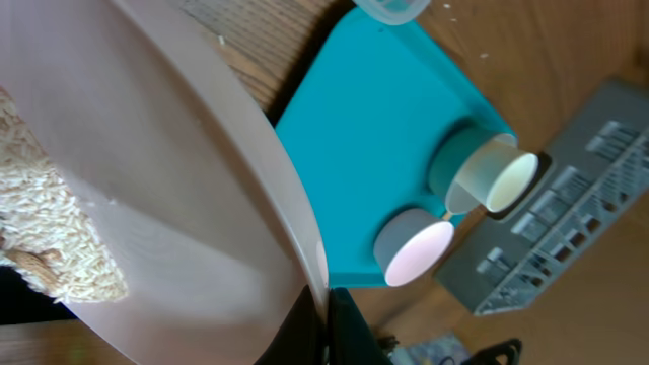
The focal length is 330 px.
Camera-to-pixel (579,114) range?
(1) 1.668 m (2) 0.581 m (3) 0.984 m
2
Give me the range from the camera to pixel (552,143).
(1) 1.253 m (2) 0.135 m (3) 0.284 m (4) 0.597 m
4
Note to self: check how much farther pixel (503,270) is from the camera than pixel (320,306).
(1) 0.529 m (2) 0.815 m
1
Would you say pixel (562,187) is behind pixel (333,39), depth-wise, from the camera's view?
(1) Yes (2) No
1
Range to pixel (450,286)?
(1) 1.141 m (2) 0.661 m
2
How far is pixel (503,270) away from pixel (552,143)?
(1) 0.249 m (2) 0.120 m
1
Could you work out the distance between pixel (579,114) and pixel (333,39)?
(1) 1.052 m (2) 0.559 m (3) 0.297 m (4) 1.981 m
2
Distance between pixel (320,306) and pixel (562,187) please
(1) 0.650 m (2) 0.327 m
1
